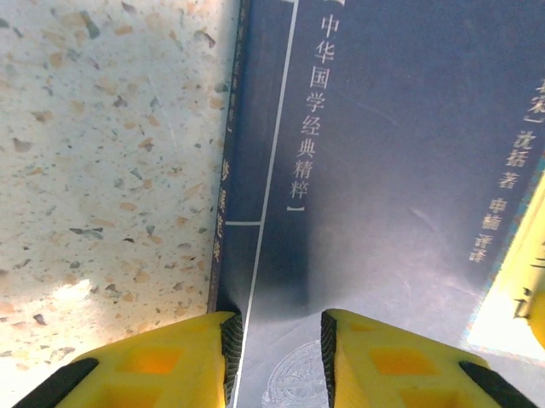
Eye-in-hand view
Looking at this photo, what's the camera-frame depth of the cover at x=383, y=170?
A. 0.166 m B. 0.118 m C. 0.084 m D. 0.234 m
C
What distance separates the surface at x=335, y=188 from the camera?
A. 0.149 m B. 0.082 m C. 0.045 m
B
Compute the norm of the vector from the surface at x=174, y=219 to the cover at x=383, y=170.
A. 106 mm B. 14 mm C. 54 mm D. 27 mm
C
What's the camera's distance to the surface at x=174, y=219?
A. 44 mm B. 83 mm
B
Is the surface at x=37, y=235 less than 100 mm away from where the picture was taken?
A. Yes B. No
A
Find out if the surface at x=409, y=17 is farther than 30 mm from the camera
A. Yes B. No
A
